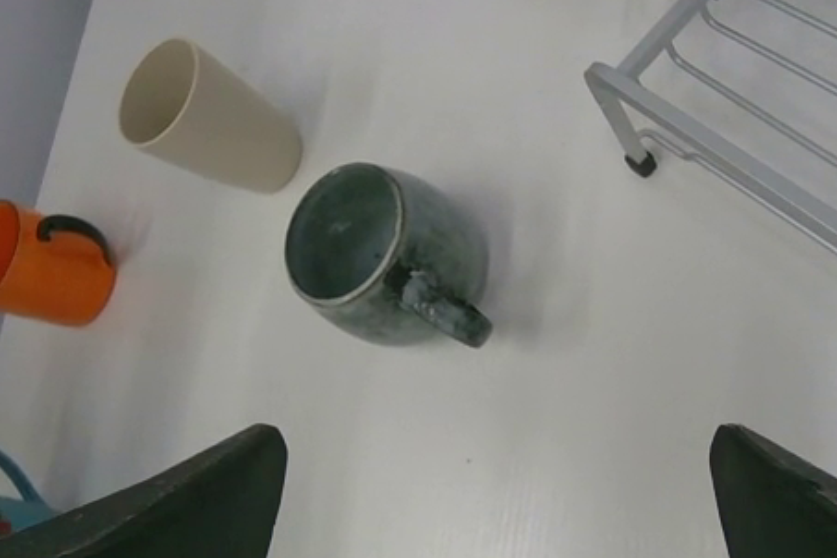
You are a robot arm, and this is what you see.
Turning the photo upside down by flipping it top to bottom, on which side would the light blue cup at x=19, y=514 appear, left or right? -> left
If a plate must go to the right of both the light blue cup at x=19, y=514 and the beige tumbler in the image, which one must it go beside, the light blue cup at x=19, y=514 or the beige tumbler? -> the beige tumbler
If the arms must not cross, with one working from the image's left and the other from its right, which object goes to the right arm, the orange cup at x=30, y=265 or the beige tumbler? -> the beige tumbler
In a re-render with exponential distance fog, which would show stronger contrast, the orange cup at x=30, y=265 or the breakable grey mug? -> the breakable grey mug
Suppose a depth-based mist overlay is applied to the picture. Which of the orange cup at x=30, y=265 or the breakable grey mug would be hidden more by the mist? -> the orange cup
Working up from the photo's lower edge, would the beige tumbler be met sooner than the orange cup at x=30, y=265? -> no
